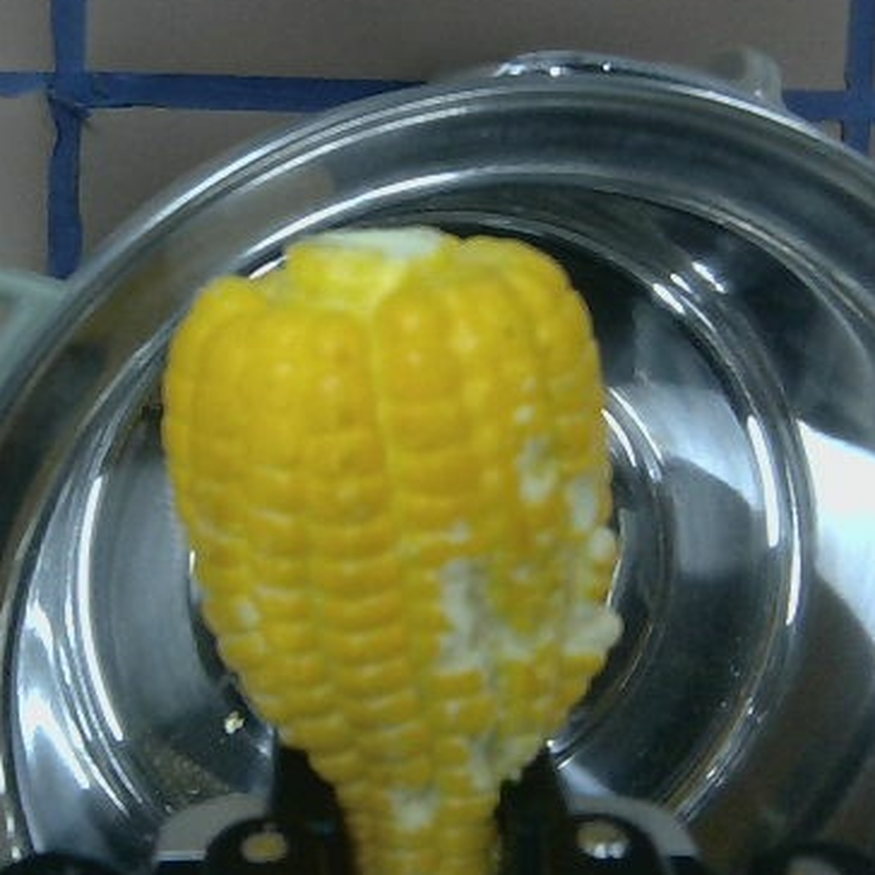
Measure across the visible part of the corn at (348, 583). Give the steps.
True span ≈ 4.9 cm
Endpoints: (203, 595), (617, 563)
Apparent span = sqrt((617 - 203)^2 + (595 - 563)^2) = 415 px
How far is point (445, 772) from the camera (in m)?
0.13
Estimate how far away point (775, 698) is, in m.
0.30
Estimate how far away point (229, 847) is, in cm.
11.6
